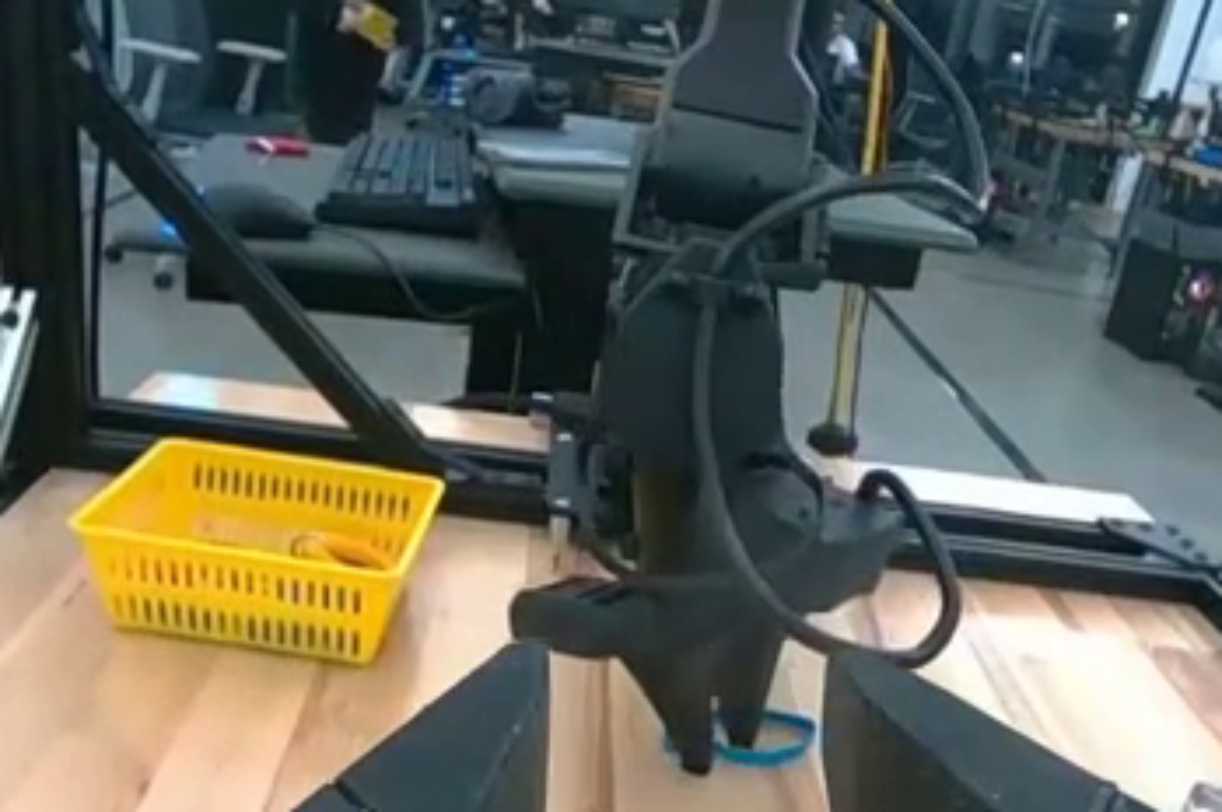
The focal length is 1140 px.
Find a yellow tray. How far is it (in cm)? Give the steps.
Position in the image: (239, 572)
Edge pixels: (75, 520), (407, 573)
Size in the image = sqrt((407 - 75)^2 + (573 - 520)^2) = 336 px
Real size: about 15.4 cm
Depth = focal length * real size / size in the image = 1140 * 15.4 / 336 = 52.2 cm
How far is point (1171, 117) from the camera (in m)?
4.790
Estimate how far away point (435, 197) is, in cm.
110.0
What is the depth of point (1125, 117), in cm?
487.1
